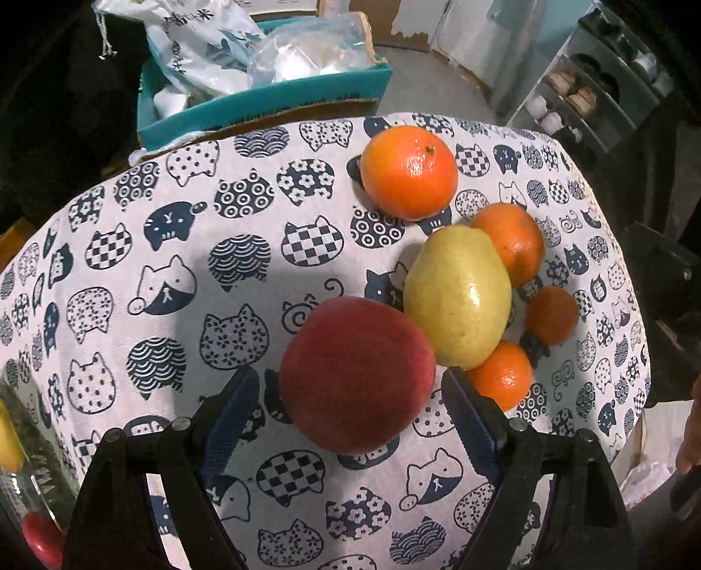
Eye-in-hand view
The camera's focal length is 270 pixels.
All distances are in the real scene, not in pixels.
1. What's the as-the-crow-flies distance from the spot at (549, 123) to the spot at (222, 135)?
106.9cm
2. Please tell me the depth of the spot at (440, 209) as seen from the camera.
16.6cm
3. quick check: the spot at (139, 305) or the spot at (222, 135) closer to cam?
The spot at (139, 305)
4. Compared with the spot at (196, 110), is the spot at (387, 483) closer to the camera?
Yes
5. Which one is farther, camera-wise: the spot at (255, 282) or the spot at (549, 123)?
The spot at (549, 123)
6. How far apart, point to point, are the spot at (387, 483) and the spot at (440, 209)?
18.1cm
